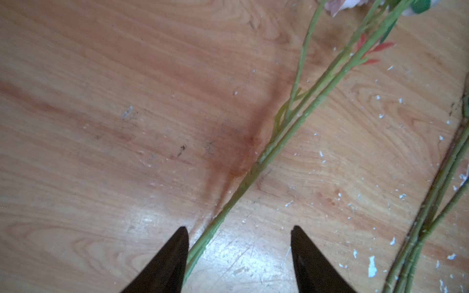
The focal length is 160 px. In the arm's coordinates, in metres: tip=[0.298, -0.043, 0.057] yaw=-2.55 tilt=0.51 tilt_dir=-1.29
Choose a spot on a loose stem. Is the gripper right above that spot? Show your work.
Loose stem: at (256, 167)
Spot straight below the gripper: (227, 205)
Offset right in the picture ≈ 0.025 m
Offset up in the picture ≈ 0.030 m
Picture right, in the arm's axes = (cos(yaw), sin(yaw)) = (cos(-2.55), sin(-2.55)) = (-0.830, -0.558)
Picture up, in the arm's axes = (-sin(yaw), cos(yaw)) = (0.558, -0.830)
Move = offset right * picture right + offset up * picture up = 0.025 * (-0.830, -0.558) + 0.030 * (0.558, -0.830) = (-0.004, -0.039) m
Target = tip + move = (0.298, -0.043) + (-0.004, -0.039) = (0.294, -0.082) m
Distance to move = sqrt((-0.004)^2 + (-0.039)^2) = 0.039 m
Lined up (within 0.02 m)? 0.039 >= 0.02, so no
